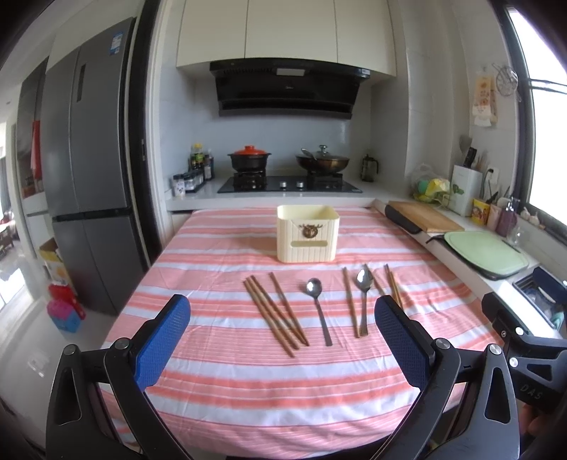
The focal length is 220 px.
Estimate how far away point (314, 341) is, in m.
0.350
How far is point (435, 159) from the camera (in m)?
0.967
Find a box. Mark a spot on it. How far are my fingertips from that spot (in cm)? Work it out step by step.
Where the fingertips would meet: at (281, 291), depth ≈ 13.1 cm
Box: at (308, 230), depth ≈ 55.0 cm
Ahead = object depth - fingertip depth = 55.0 - 13.1 = 41.9 cm
Right of the fingertips ≈ 6.7 cm
Down from the fingertips ≈ -4.4 cm
Straight-line distance = √(ahead² + right² + down²) = √(41.9² + 6.7² + (-4.4)²) = 42.7 cm
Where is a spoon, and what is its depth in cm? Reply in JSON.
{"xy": [314, 286], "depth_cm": 47.2}
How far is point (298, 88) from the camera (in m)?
1.126
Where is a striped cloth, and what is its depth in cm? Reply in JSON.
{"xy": [229, 392], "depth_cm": 25.2}
